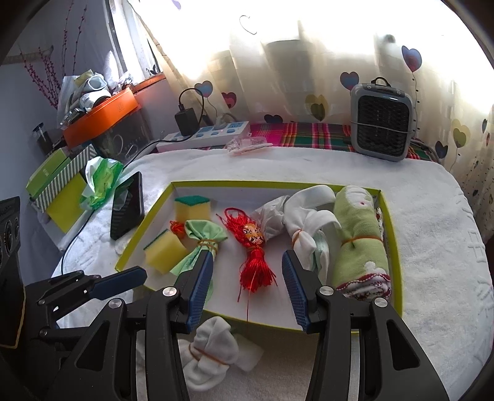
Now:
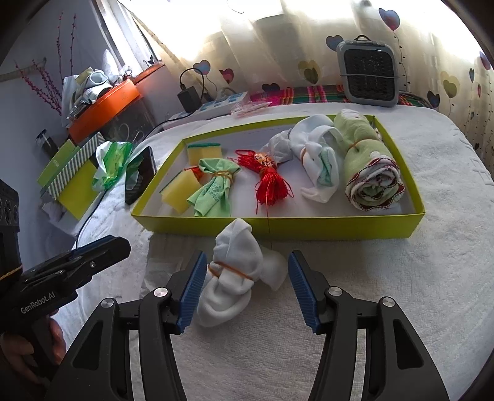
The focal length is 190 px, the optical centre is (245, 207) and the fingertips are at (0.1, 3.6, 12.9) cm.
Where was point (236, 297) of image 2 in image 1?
[212, 376]
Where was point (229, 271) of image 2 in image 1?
[207, 358]
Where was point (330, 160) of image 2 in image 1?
[321, 262]
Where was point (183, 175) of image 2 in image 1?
[168, 239]
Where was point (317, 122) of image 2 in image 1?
[317, 197]
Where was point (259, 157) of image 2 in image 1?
[249, 231]
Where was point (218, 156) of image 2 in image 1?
[205, 217]
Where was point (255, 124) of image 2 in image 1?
[250, 182]
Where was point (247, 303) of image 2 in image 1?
[221, 380]
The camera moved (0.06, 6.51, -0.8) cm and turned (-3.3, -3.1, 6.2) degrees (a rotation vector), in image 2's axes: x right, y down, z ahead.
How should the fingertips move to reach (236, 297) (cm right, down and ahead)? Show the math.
Match in image 1: (212, 376)
Lens distortion: too large to triangulate
Depth by eye ≈ 11.7 cm
Right of the camera ≈ -0.6 cm
Down from the camera ≈ 6.1 cm
From the fingertips = (right, down, depth) − fingertips = (-0.6, 6.1, 11.7) − (0.1, 3.6, 12.9) = (-0.7, 2.5, -1.2) cm
Would closing now pinch that exact spot? no
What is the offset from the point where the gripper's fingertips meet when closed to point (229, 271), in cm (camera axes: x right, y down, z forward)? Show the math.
Match in image 1: (207, 358)
Lens distortion: too large to triangulate
Depth by eye ≈ 12.0 cm
Right of the camera ≈ -1.1 cm
Down from the camera ≈ 4.2 cm
From the fingertips = (right, down, depth) − fingertips = (-1.1, 4.2, 12.0) − (0.1, 3.6, 12.9) = (-1.2, 0.6, -0.9) cm
Would closing now pinch that exact spot? yes
